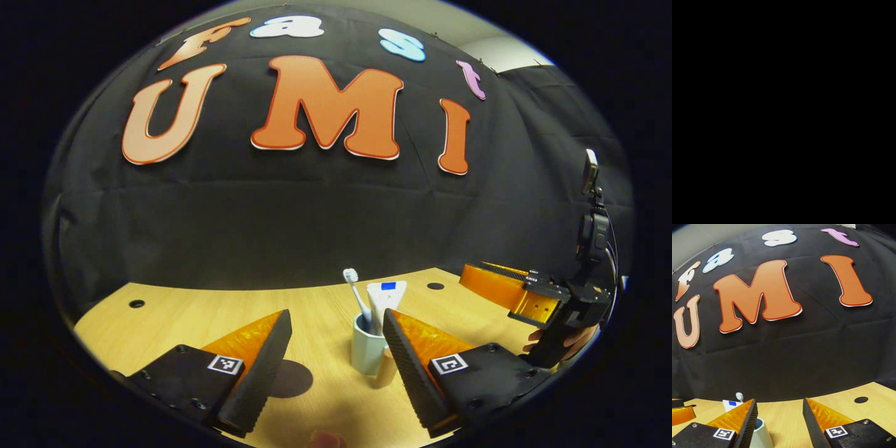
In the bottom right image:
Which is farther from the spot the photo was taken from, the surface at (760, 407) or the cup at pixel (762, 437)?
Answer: surface at (760, 407)
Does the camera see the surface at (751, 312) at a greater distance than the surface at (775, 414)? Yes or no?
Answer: yes
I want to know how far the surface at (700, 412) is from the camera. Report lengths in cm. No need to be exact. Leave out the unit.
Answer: 34
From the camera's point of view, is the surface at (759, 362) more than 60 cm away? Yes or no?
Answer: no
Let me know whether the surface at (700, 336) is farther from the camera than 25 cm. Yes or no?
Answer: yes
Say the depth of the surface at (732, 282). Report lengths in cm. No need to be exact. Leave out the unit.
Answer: 45
